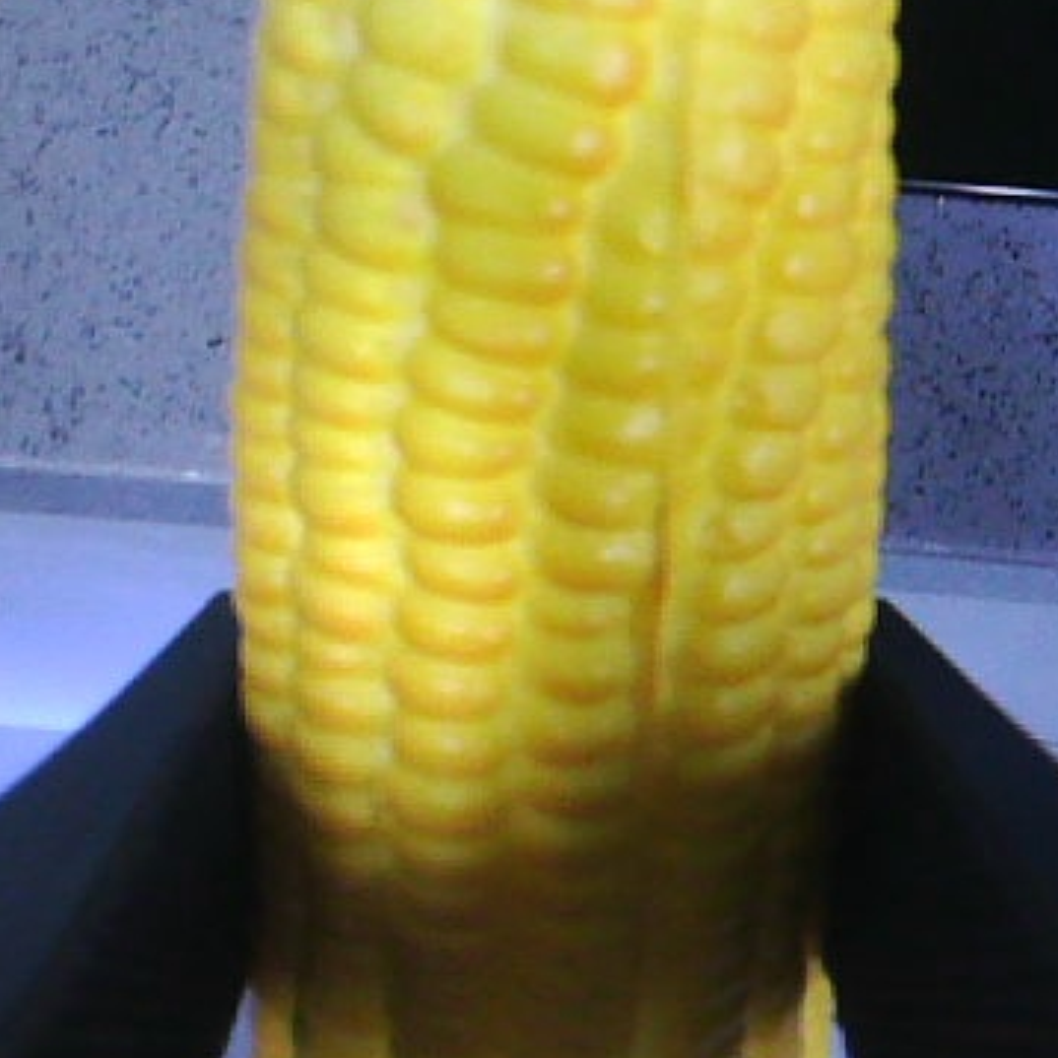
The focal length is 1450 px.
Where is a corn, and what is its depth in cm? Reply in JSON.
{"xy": [568, 205], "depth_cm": 8.3}
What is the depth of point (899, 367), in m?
0.331
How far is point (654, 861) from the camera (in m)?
0.092
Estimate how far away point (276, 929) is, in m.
0.082
